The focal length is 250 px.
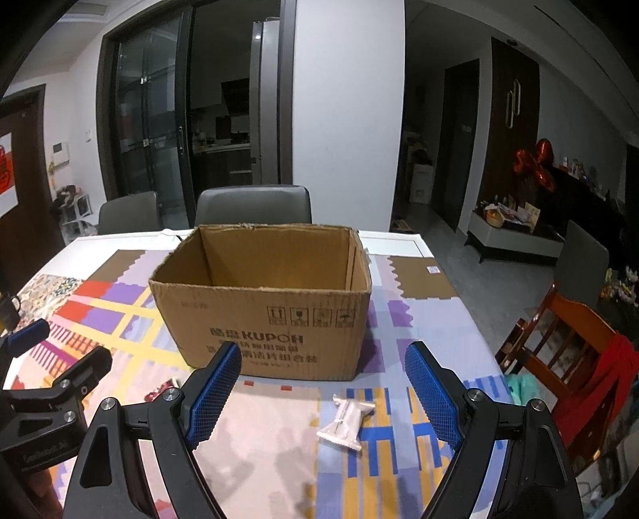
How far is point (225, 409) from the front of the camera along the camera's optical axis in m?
0.255

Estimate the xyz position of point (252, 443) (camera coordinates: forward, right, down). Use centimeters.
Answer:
(22.3, -8.0, 19.0)

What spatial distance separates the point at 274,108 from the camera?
1184mm

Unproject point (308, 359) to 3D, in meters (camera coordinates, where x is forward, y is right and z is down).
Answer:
(0.268, -0.017, 0.096)

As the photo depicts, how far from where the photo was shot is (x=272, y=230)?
0.334 m

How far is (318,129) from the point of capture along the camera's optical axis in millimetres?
1162

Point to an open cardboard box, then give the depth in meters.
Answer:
(264, 315), 0.227 meters

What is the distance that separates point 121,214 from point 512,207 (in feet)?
9.845

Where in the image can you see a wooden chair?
[567,343]

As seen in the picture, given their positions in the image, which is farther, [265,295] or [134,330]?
[134,330]

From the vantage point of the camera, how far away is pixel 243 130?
3.060 metres

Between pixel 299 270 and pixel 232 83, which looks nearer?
pixel 299 270

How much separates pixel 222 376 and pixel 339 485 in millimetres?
210

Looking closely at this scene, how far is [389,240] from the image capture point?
647mm

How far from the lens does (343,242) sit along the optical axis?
1.125 feet

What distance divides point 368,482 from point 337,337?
16.8 centimetres

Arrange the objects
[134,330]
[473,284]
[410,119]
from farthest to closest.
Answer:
[410,119], [473,284], [134,330]

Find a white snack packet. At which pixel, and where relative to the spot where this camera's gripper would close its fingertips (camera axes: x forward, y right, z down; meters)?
[346, 422], offset (0.098, 0.024, 0.120)

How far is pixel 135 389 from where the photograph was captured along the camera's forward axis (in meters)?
0.251

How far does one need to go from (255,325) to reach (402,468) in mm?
227
